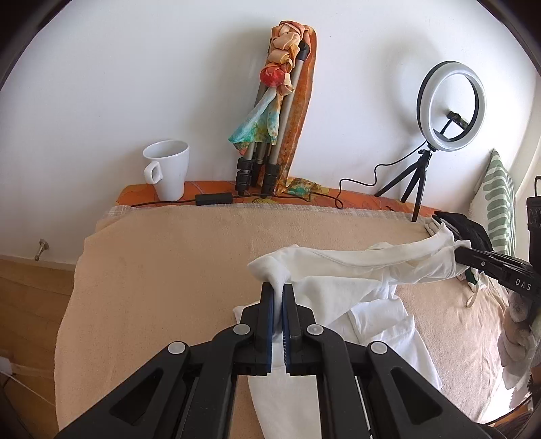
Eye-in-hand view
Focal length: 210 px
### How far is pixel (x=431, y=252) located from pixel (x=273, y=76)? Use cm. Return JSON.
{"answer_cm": 30}

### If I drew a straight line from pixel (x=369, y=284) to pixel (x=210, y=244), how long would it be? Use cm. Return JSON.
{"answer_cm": 22}

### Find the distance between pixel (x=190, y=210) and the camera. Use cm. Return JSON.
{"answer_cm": 33}

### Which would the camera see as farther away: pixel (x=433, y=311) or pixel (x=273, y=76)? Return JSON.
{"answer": "pixel (x=433, y=311)"}

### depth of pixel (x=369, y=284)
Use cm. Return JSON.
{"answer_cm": 15}

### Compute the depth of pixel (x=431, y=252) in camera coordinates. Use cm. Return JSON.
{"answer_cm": 18}

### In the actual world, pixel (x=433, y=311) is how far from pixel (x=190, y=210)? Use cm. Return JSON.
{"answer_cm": 47}

